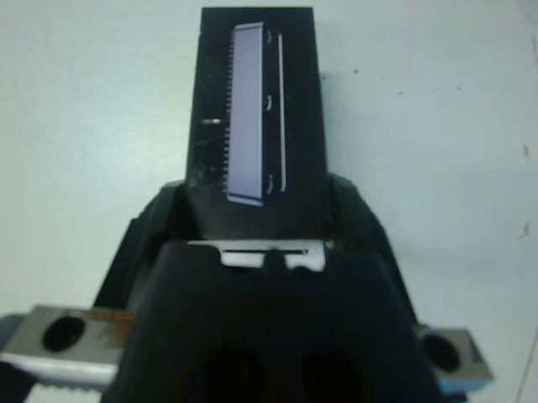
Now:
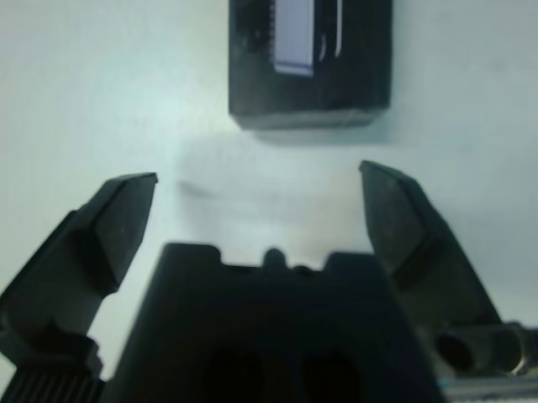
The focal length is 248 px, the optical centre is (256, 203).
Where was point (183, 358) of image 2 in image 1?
on the gripper
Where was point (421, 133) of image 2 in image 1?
hidden
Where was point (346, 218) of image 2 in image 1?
hidden
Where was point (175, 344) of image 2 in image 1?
on the gripper
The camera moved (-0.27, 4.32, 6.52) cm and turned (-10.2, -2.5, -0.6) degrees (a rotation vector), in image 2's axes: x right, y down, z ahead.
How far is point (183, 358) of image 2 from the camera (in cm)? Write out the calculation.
In image 1: it moves with the camera, so can't triangulate
Depth by eye: about 4.0 cm
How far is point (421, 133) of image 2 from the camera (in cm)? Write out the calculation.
In image 1: hidden, so can't triangulate
Depth by eye: about 10.7 cm
